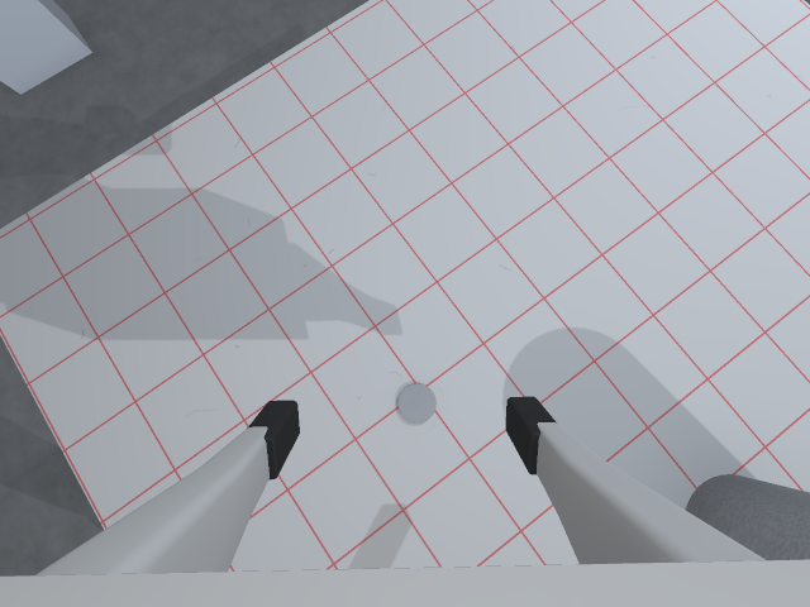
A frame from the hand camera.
my fingertips and the coin, less than 0.03m apart? Reply YES or NO.
Answer: NO.
Straight-line distance, gripper fingertips to pixel x=760, y=500?
Answer: About 0.155m.
how far till the fingertips are even with pixel x=303, y=168
Answer: About 0.100m.
Pixel x=303, y=168 is on the left or the right of the end effector?
Answer: Left.
please estimate depth for pixel x=339, y=282
Answer: About 0.182m.
Is the gripper lined up with pixel x=339, y=282 to within 0.02m? Reply YES or NO.
Answer: NO.
